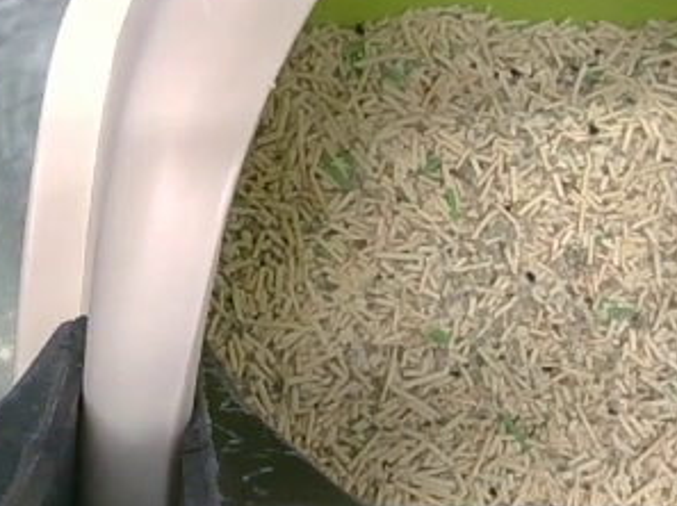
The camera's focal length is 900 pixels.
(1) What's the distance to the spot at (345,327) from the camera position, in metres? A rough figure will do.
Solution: Close to 0.24 m.
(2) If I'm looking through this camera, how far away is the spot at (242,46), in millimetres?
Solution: About 114 mm.
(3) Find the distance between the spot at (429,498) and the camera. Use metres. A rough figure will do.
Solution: I'd estimate 0.24 m.
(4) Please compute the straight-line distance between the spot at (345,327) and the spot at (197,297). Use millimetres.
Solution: 125 mm or so.
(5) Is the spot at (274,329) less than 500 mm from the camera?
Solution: Yes
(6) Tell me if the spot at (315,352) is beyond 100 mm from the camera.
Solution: Yes
